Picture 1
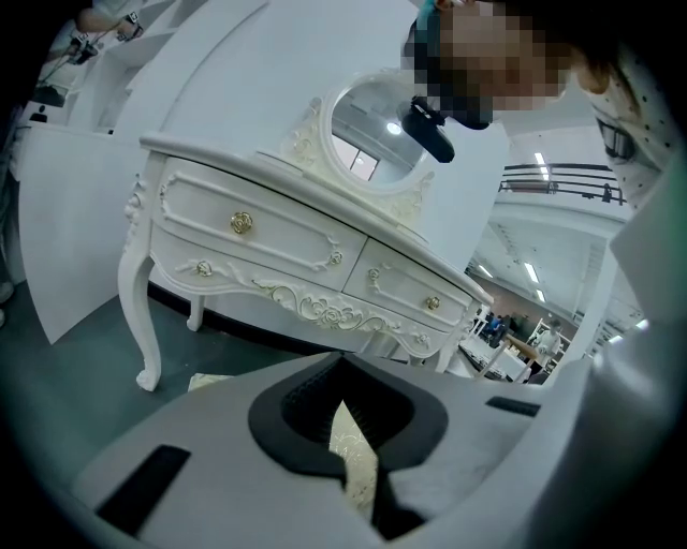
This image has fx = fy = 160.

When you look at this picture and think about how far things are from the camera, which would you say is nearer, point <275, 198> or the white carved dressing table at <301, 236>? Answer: Point <275, 198>
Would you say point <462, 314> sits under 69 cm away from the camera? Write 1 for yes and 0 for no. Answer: 1
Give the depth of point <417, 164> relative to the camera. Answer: 62.3 cm
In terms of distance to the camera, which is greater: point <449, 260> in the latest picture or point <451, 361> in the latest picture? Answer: Point <449, 260> in the latest picture
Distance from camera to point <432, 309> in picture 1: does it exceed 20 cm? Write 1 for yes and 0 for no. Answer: 1
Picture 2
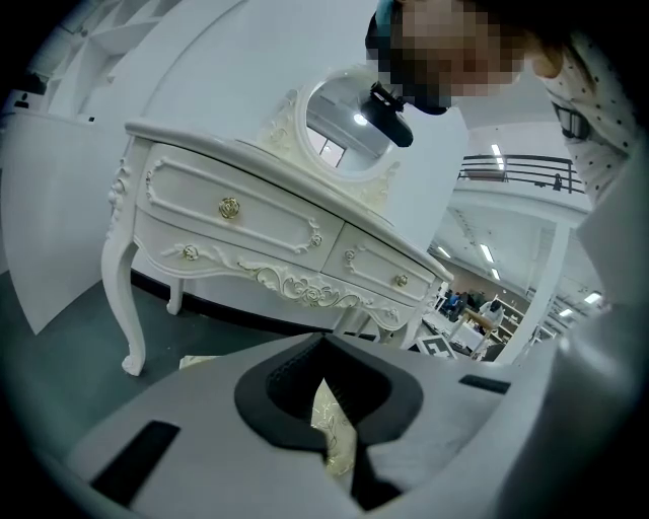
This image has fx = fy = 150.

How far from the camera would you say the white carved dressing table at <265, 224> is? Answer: 24.7 cm
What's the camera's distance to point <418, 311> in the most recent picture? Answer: 48.6 cm
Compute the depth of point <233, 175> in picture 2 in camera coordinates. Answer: 19.5 cm
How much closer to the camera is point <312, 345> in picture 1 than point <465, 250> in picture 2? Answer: 381.4 cm
